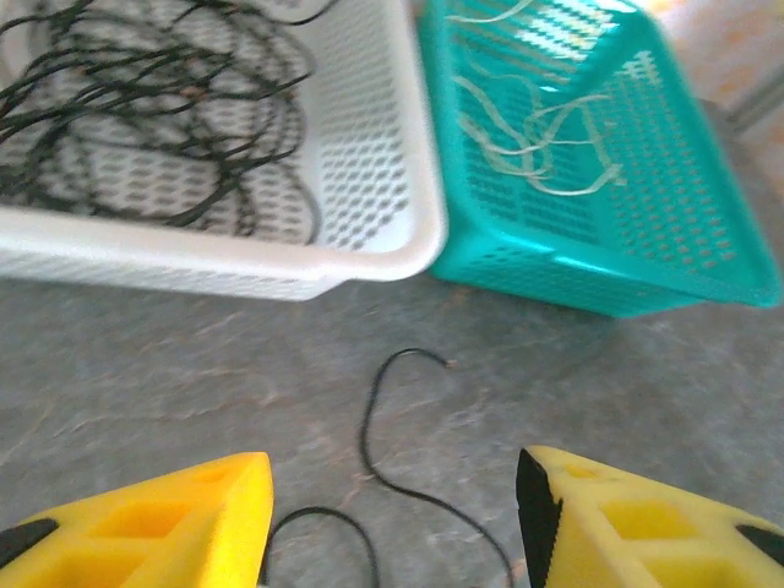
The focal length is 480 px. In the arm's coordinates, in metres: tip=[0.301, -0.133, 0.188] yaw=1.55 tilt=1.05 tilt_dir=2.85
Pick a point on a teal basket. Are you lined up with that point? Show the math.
Teal basket: at (665, 238)
Going straight down, the gripper lands at: (247, 538)
Error right in the image ≈ 0.302 m
Error up in the image ≈ 0.227 m
Image right, in the arm's axes = (cos(yaw), sin(yaw)) = (cos(1.55), sin(1.55)) = (0.021, 1.000)
Image up, in the arm's axes = (-sin(yaw), cos(yaw)) = (-1.000, 0.021)
Move = error right × image right + error up × image up = 0.302 × (0.021, 1.000) + 0.227 × (-1.000, 0.021) = (-0.221, 0.307) m
New position = tip + move = (0.301, -0.133) + (-0.221, 0.307) = (0.080, 0.174) m
Length of the move = √((-0.221)² + 0.307²) = 0.378 m
Lined up (within 0.02 m)? 0.378 ≥ 0.02, so no
